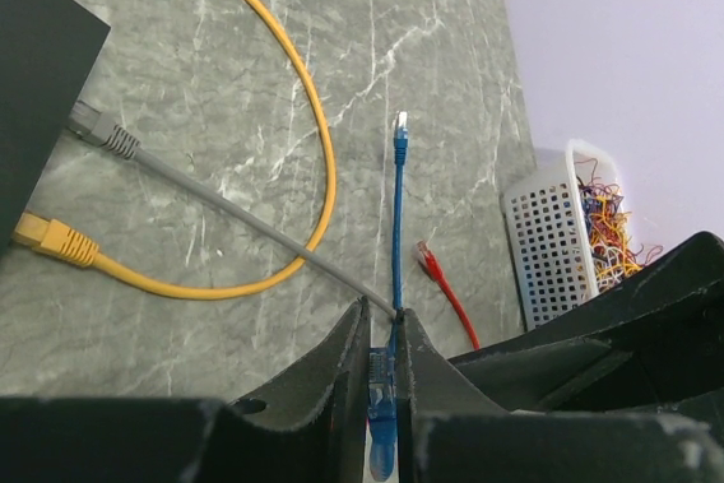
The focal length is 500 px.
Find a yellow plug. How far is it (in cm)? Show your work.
Location: (49, 237)
Edge pixels: (51, 255), (62, 224)
Size in the image = √((62 - 51)² + (255 - 224)²) = 33 px
Actual size ≈ 1.4 cm
Depth = focal length · actual size / size in the image = 500 · 1.4 / 33 = 21.2 cm
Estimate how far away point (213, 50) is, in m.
0.308
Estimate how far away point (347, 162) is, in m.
0.397
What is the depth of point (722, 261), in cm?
16.6
